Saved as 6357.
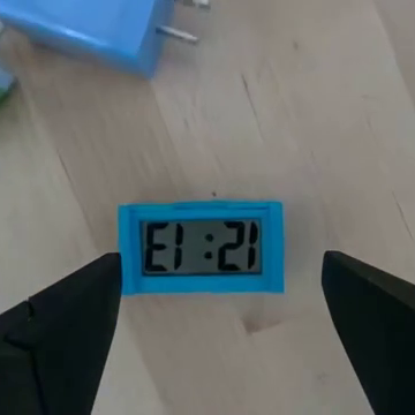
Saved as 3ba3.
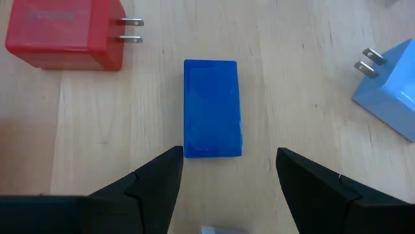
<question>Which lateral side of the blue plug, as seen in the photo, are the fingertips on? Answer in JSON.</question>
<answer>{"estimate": "left"}</answer>
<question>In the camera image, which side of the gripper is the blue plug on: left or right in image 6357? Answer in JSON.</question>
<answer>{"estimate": "left"}</answer>
